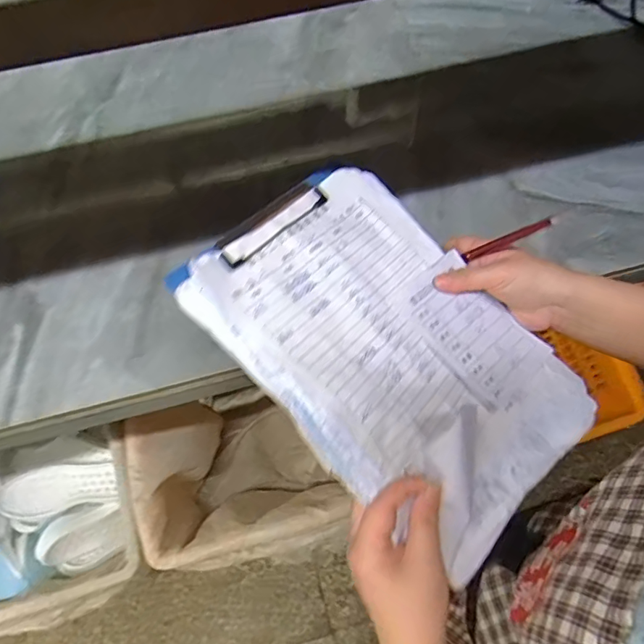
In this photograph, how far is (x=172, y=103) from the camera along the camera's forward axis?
0.758m

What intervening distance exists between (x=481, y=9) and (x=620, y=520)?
2.759 ft

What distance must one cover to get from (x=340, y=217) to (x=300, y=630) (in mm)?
1128

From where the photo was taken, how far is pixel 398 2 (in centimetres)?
83.0

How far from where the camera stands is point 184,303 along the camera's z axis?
35.6 centimetres

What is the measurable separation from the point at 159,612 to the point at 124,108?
115.6 cm

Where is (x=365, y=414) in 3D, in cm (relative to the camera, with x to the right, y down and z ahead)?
(3.2, 6.6, 35.1)

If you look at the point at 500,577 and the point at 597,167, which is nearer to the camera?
the point at 500,577

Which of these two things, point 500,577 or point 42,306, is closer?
point 500,577

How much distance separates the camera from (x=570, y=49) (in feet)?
2.470

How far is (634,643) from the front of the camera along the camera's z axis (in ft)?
0.693

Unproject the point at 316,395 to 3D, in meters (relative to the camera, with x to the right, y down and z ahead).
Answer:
(-0.004, 0.053, 0.351)

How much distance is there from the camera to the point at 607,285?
403 mm

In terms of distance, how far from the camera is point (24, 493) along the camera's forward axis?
1005 mm

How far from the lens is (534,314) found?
42.2cm

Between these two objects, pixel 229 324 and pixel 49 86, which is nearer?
pixel 229 324

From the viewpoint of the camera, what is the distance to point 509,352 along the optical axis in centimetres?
42.1

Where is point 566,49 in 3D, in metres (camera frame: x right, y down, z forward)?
(0.382, -0.426, 0.755)

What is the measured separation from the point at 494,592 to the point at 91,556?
0.930 meters

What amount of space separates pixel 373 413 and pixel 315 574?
105.9 centimetres

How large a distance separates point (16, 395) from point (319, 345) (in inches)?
13.39

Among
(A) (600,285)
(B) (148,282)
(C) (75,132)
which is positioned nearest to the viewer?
(A) (600,285)

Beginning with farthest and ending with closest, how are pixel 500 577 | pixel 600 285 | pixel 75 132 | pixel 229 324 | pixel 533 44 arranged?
pixel 533 44 > pixel 75 132 > pixel 500 577 > pixel 600 285 > pixel 229 324
